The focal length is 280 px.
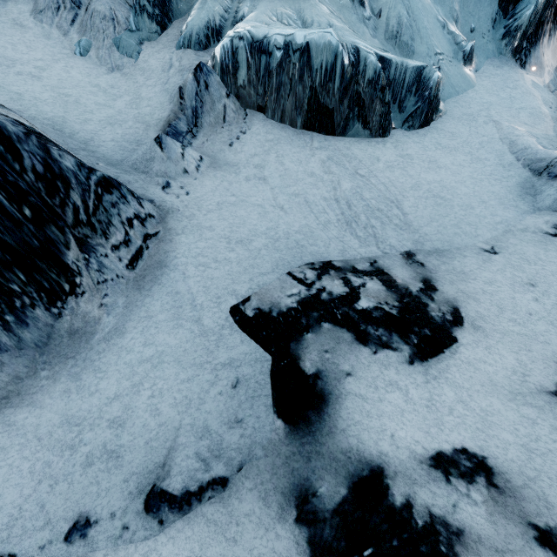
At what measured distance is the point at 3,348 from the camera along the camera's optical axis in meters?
3.06

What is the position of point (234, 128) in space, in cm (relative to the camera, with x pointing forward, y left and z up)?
(519, 82, 280)

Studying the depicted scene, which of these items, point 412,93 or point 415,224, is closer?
point 415,224

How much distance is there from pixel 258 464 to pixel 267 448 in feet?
0.49

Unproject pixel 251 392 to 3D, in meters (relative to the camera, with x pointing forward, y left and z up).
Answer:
(2.96, 0.29, -1.22)

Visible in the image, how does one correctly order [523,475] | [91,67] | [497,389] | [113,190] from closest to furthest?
1. [523,475]
2. [497,389]
3. [113,190]
4. [91,67]

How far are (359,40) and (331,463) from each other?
7.23 meters

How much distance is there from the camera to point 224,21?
5754 millimetres

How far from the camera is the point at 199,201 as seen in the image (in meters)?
4.21

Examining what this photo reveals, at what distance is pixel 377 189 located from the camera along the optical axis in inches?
193

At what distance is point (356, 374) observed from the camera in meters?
2.96

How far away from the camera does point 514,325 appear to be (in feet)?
11.1

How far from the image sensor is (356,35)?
5641mm

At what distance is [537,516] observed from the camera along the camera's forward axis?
2.04 metres

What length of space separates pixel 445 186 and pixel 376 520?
204 inches

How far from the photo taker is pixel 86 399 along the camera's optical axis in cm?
297

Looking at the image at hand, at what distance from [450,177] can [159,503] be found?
21.2ft

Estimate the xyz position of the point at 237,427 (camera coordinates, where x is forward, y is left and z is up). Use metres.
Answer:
(2.78, 0.41, -1.49)

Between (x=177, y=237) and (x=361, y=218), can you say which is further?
(x=361, y=218)

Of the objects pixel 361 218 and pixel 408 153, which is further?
pixel 408 153

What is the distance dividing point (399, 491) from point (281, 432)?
43.1 inches

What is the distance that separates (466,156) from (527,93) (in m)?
3.83

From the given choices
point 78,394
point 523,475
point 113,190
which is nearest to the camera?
point 523,475
